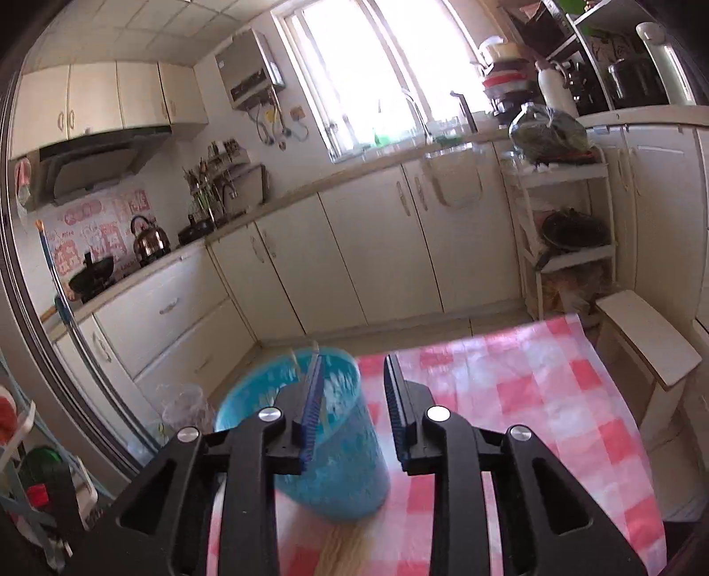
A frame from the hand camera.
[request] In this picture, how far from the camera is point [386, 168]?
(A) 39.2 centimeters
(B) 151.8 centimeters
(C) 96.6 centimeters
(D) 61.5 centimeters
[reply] C
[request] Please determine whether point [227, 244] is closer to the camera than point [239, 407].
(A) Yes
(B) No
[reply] B
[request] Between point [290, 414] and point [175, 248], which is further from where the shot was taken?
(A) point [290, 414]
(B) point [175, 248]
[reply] B
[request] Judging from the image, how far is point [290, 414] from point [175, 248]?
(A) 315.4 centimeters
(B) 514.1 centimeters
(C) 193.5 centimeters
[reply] C
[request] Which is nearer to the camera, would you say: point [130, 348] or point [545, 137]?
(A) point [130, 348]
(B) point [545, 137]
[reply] B
